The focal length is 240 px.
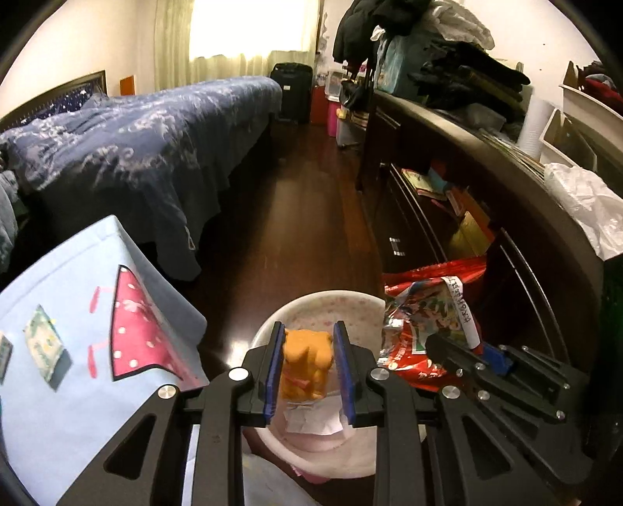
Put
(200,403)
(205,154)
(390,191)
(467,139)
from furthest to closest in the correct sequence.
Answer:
(390,191) > (205,154) > (467,139) > (200,403)

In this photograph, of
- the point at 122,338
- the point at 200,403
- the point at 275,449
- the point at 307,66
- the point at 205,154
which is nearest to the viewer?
the point at 200,403

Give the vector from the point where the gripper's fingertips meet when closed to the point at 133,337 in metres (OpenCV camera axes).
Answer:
(-0.134, 0.019, 0.013)

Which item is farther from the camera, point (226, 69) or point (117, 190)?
point (226, 69)

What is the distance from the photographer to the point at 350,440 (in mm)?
350

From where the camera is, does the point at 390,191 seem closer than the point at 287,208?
Yes

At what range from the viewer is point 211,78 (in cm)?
205.1

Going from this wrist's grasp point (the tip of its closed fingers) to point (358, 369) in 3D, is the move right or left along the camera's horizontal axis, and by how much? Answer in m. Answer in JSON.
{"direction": "right", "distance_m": 0.019}

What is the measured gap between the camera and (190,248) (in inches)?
20.22

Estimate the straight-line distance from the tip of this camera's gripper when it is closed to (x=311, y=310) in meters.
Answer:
0.17

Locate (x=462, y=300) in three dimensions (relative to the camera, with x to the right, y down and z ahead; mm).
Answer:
(91, 19, 118)

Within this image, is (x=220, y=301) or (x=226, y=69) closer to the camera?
(x=220, y=301)

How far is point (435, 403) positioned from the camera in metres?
0.06

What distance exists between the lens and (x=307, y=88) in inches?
79.63

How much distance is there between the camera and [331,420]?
0.36 metres

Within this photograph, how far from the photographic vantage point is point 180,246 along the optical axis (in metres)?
0.54

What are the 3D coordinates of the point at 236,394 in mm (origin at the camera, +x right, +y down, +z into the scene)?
(-23, 41, 68)

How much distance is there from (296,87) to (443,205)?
222.6 cm

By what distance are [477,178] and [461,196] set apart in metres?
0.16

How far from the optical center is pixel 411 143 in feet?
2.38

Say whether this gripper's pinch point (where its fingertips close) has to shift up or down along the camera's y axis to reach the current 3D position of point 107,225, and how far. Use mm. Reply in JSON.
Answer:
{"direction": "up", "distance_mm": 91}

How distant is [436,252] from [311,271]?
0.47 m

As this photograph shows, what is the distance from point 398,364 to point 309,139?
2221mm

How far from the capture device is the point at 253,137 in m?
1.26

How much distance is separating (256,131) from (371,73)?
2.704ft

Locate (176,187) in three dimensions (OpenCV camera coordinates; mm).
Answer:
(-292, -179, 457)

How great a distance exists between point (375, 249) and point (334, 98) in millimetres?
1665
